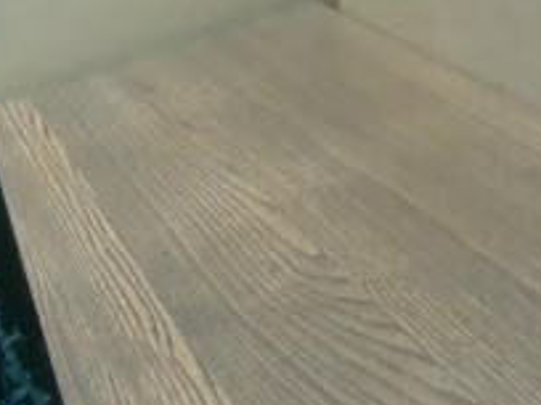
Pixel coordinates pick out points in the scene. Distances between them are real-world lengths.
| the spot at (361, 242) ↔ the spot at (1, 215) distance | 57.3 centimeters |
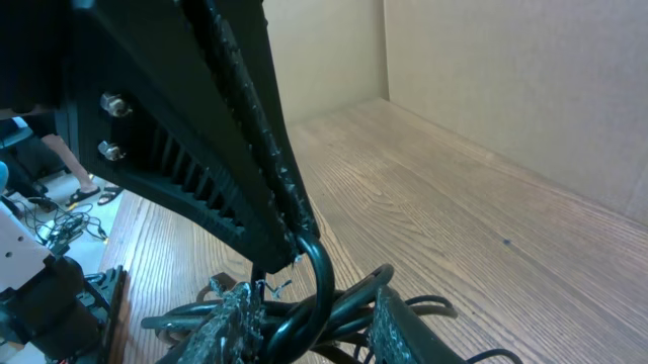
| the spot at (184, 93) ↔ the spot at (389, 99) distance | 101.8 centimeters |
